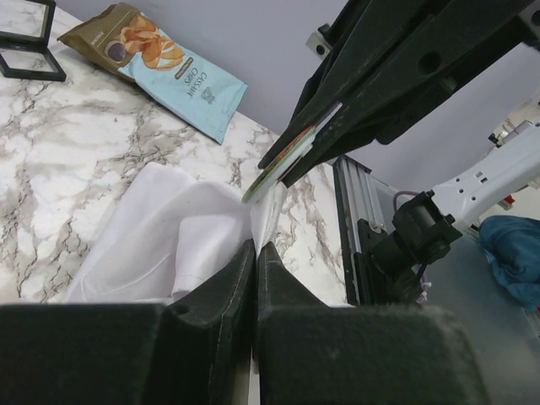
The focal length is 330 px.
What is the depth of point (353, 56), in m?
0.138
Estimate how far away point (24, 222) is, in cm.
30.0
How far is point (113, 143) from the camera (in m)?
0.425
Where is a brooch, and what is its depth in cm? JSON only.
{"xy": [277, 166], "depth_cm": 14.1}
